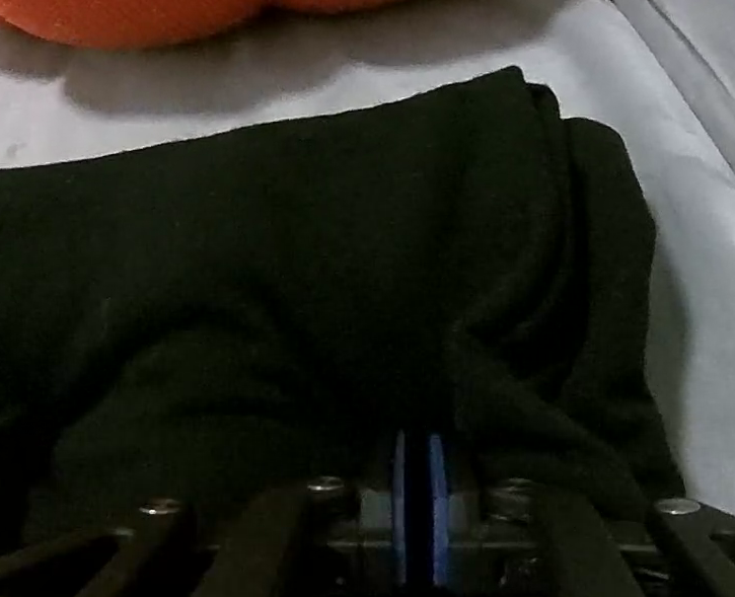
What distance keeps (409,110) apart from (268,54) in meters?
0.142

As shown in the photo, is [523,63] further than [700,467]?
Yes

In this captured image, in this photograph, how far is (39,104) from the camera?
304 millimetres

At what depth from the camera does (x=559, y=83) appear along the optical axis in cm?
24.7

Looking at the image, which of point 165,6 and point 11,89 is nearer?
point 165,6

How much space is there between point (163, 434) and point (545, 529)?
85 millimetres

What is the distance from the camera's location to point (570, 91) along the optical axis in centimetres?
24.3

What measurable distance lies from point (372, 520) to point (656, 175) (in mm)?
151

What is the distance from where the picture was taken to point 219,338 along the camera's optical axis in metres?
0.150

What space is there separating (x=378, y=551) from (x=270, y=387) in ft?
0.188

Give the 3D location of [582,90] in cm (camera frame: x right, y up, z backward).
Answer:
(7.2, 7.0, -24.1)

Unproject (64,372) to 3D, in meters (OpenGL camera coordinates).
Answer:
(-0.068, -0.017, -0.159)

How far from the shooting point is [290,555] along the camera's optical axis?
8.0 cm

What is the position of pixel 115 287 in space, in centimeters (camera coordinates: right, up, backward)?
(-5.4, 0.2, -15.7)

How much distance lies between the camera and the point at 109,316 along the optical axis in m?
0.154

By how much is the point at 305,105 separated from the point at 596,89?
0.344 ft

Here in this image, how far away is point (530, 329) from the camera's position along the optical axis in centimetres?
13.8

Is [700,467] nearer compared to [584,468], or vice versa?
[584,468]

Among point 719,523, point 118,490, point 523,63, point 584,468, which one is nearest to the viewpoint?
point 719,523

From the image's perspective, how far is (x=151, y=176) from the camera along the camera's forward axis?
0.549 feet

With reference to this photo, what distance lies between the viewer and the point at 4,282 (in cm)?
16.9

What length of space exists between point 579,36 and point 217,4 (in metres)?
0.138

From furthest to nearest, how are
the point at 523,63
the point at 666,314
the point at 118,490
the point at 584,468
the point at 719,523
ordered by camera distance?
the point at 523,63
the point at 666,314
the point at 118,490
the point at 584,468
the point at 719,523
